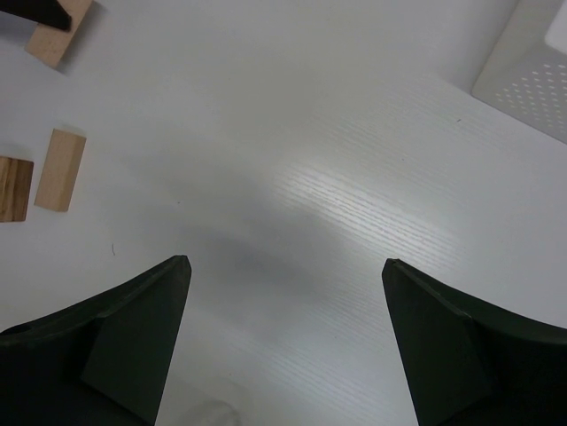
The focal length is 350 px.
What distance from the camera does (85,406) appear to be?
2.96 inches

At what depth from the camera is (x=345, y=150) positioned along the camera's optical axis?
32.0 centimetres

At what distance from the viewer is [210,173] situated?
32.8 centimetres

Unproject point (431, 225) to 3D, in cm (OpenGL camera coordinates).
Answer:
(12.9, -0.8, -31.7)

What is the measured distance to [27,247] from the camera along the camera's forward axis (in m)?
0.340

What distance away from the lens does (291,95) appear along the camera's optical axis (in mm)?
322

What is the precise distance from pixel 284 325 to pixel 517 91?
27.7 cm

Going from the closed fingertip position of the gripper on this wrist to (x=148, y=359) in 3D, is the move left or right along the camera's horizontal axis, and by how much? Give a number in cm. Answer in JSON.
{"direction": "left", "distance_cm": 4.1}

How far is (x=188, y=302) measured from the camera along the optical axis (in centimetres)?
33.2

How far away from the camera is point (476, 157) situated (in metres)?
0.314

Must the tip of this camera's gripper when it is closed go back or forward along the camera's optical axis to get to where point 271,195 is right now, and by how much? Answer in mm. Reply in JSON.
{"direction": "forward", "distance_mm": 176}

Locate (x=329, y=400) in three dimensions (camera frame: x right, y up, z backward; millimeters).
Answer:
(37, -173, -326)

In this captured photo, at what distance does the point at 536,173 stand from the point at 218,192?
0.291 m

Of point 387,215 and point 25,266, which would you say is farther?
point 25,266

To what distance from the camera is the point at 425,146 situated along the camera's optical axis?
1.037ft

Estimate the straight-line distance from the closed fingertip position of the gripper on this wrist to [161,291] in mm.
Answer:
51

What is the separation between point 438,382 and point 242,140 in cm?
27.2

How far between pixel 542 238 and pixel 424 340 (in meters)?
0.280

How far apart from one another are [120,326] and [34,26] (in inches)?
15.06

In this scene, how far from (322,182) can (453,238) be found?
12.9 cm

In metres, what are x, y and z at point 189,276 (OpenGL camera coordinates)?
(-0.045, -0.026, -0.155)

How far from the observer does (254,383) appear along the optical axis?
33.0 centimetres

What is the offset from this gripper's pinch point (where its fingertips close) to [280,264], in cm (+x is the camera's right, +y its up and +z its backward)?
(-0.6, -2.3, -17.7)
